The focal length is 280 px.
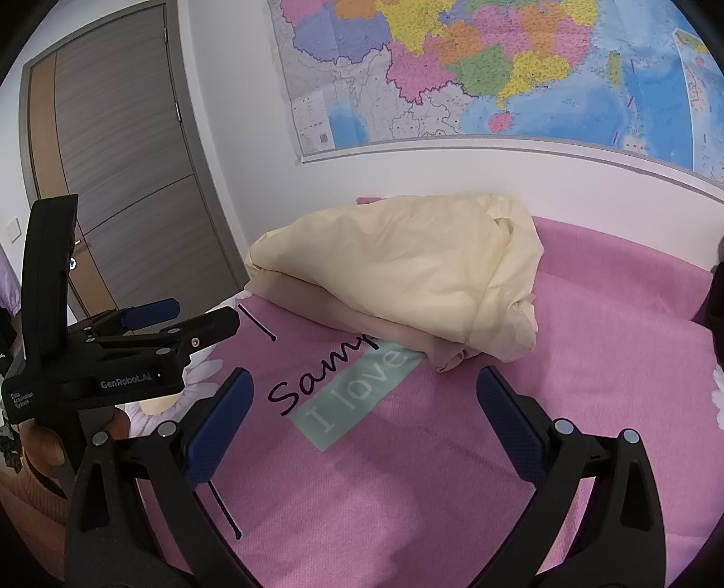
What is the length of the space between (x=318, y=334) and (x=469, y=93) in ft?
1.227

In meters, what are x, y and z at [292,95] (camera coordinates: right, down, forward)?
(-0.170, -0.482, 0.540)

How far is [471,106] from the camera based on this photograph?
0.302 m

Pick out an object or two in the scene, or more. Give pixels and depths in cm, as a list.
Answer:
- bed (589, 362): 17.4 cm

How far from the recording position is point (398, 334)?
8.81 inches

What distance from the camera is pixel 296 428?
0.201m

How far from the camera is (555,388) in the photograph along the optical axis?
0.170 m

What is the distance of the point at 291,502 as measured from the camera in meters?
0.146

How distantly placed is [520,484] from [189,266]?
1.393 m

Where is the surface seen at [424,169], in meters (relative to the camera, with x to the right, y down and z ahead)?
(0.103, -0.205, 0.424)

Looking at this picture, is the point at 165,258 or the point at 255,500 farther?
the point at 165,258

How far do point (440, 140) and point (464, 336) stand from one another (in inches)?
12.95

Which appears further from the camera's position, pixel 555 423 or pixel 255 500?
pixel 255 500

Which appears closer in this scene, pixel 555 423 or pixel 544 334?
pixel 555 423

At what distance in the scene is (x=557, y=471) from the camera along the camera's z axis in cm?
4.5

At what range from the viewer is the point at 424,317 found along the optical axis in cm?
19.8

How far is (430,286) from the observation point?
0.681ft

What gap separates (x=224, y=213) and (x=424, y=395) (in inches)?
52.88
